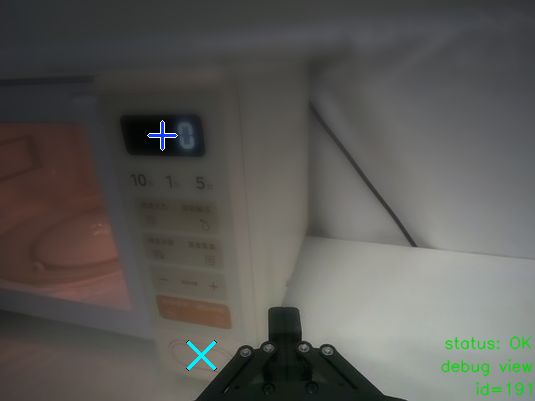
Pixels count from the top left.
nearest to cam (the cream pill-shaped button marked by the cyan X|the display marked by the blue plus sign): The display
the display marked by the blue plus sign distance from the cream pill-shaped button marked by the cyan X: 17 cm
